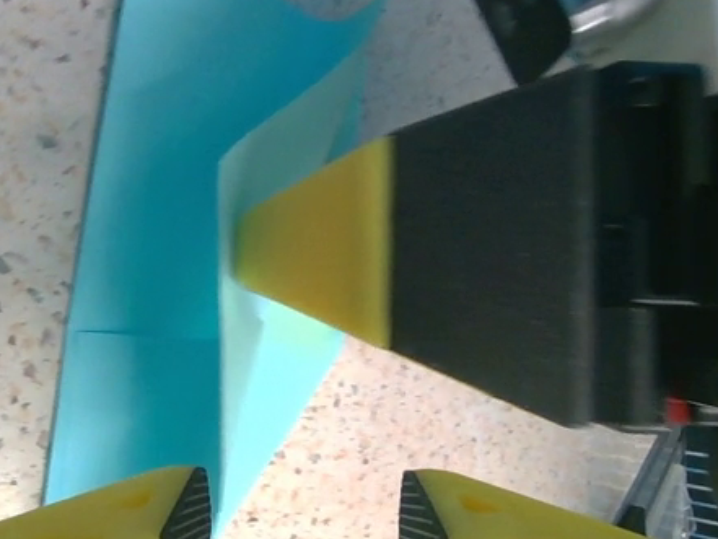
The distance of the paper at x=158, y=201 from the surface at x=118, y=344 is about 0.034 m.
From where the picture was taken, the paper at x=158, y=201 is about 0.143 m away.
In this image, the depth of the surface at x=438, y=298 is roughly 0.104 m.
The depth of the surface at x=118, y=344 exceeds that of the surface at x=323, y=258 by 0.022 m.
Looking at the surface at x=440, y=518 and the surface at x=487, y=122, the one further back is the surface at x=487, y=122.
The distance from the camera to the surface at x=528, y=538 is 0.071 m.
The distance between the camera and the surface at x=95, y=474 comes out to 0.129 m.
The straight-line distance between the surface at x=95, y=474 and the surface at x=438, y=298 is 0.083 m.
